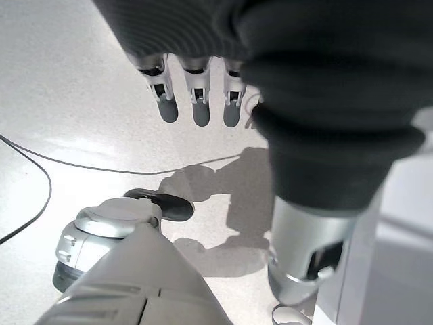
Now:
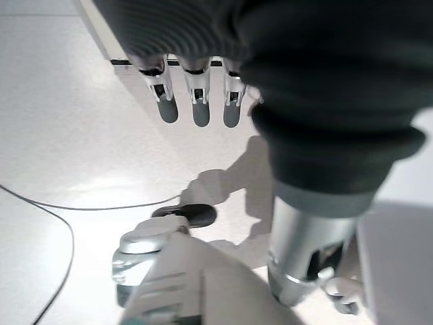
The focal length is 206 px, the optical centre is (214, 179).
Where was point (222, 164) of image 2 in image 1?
[213, 164]
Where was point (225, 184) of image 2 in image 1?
[210, 185]
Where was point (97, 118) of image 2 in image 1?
[100, 76]
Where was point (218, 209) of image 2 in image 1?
[196, 208]
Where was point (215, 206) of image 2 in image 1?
[194, 203]
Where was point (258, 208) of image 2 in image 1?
[235, 219]
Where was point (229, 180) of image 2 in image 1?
[215, 181]
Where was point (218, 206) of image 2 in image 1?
[196, 204]
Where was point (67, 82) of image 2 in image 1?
[81, 29]
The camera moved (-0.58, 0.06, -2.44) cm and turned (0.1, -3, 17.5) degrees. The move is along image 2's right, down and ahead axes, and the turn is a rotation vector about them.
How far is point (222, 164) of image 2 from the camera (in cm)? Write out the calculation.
Match in image 1: (213, 164)
Lens distortion: small
Without the rotation = (213, 164) rotated by (-0.1, 3, -17.5) degrees = (219, 164)
Disparity in x = 219 − 222 = -3 px, too small to triangulate
Depth ≈ 68.3 cm
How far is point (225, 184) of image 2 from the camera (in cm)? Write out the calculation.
Match in image 1: (210, 185)
Lens distortion: small
Without the rotation = (210, 185) rotated by (-0.1, 3, -17.5) degrees = (223, 185)
Disparity in x = 223 − 225 = -2 px, too small to triangulate
Depth ≈ 68.0 cm
